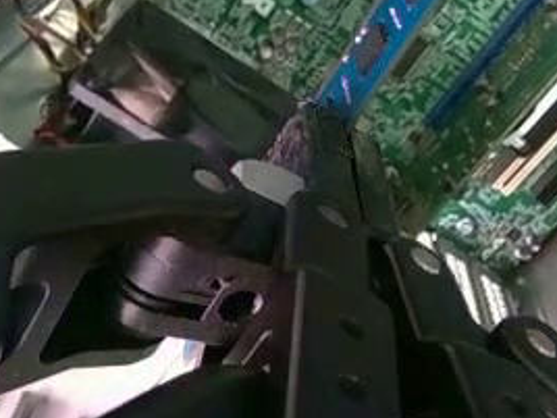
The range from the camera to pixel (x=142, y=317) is 10.9 centimetres.
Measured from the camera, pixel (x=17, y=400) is 46.5 centimetres away.
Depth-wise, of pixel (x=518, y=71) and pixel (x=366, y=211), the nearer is pixel (x=366, y=211).
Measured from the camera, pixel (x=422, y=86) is 36.1 centimetres away.
